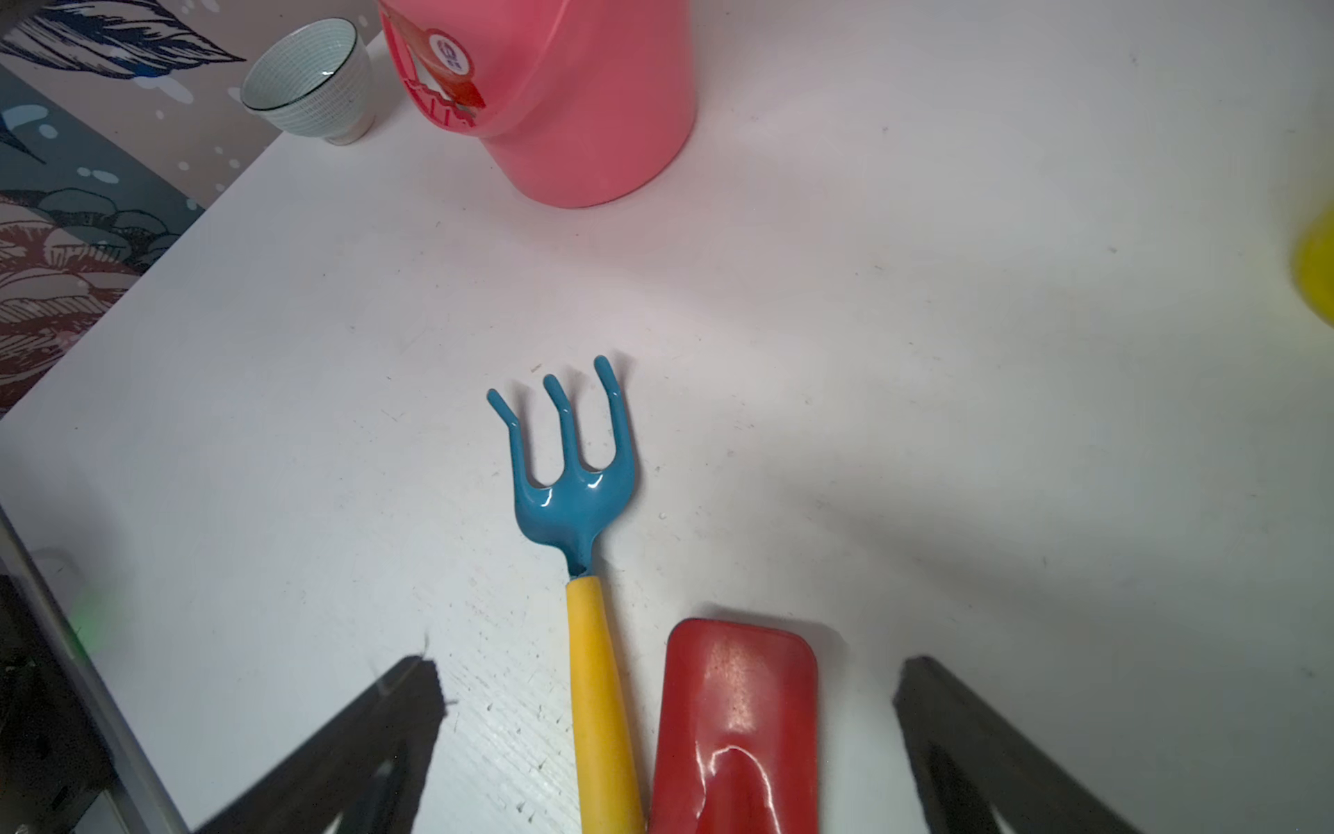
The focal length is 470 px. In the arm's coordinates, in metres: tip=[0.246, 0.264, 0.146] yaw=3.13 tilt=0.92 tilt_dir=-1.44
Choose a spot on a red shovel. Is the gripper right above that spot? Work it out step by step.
Red shovel: pixel (738, 771)
Spot straight below the gripper: (725, 663)
Gap right in the picture ≈ 0.003 m
Gap up in the picture ≈ -0.038 m
Picture right, in the arm's axes = (cos(yaw), sin(yaw)) = (cos(3.13), sin(3.13)) = (-1.000, 0.012)
Picture up, in the arm's axes = (-sin(yaw), cos(yaw)) = (-0.012, -1.000)
Move = gap right × picture right + gap up × picture up = 0.003 × (-1.000, 0.012) + (-0.038) × (-0.012, -1.000) = (-0.003, 0.038) m
Target = tip + move = (0.246, 0.264) + (-0.003, 0.038) = (0.243, 0.302) m
Distance to move = √((-0.003)² + 0.038²) = 0.038 m
Lined up (within 0.02 m)? 0.038 ≥ 0.02, so no
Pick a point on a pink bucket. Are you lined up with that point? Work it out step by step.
Pink bucket: pixel (563, 79)
Spot straight below the gripper: (725, 663)
Gap right in the picture ≈ -0.064 m
Gap up in the picture ≈ 0.253 m
Picture right, in the arm's axes = (cos(yaw), sin(yaw)) = (cos(3.13), sin(3.13)) = (-1.000, 0.012)
Picture up, in the arm's axes = (-sin(yaw), cos(yaw)) = (-0.012, -1.000)
Move = gap right × picture right + gap up × picture up = -0.064 × (-1.000, 0.012) + 0.253 × (-0.012, -1.000) = (0.061, -0.254) m
Target = tip + move = (0.246, 0.264) + (0.061, -0.254) = (0.307, 0.010) m
Distance to move = √(0.061² + (-0.254)²) = 0.261 m
Lined up (within 0.02 m)? 0.261 ≥ 0.02, so no
